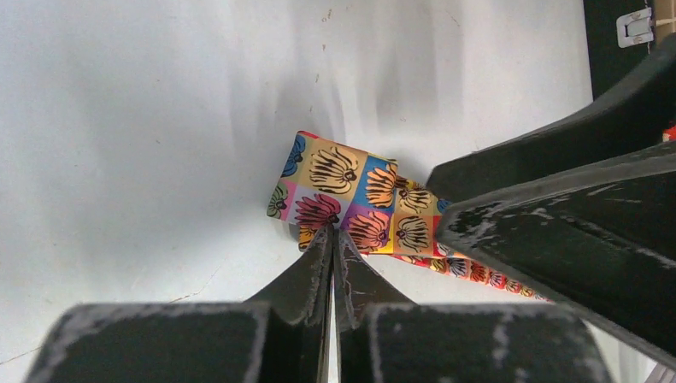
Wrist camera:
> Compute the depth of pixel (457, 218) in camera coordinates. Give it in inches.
4.6 in
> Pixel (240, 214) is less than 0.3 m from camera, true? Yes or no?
yes
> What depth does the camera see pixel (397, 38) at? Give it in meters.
0.201 m
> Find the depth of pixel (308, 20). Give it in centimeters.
16.7 cm
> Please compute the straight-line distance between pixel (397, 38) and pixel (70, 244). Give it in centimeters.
17.7 cm
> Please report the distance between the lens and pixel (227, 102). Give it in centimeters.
14.6 cm
